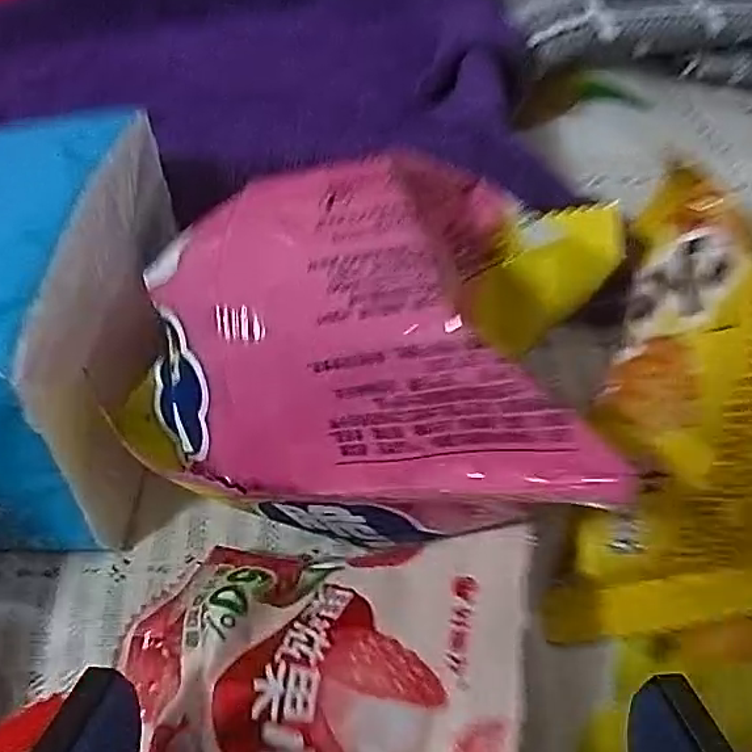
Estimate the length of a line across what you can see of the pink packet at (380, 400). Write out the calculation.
Real size ≈ 6.3 cm
Endpoints: (344, 164), (402, 540)
Apparent size = sqrt((402 - 344)^2 + (540 - 164)^2) = 380 px
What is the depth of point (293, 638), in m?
0.125
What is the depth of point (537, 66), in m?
0.258
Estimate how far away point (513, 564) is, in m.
0.126
